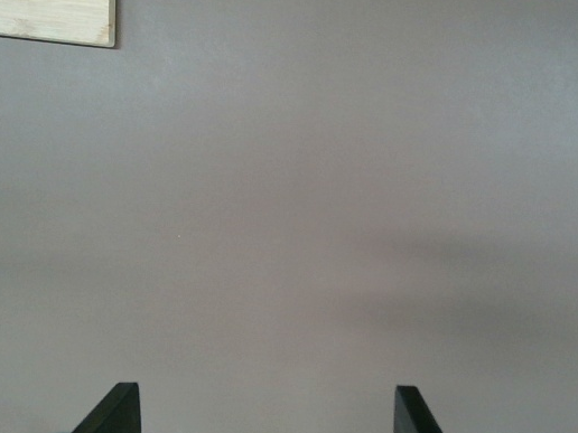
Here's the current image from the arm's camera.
point (3,253) distance from lens (inches) = 22.8
the board z-depth (inches) = 20.1
viewer distance to point (466,389) (inches) = 23.4
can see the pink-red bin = no
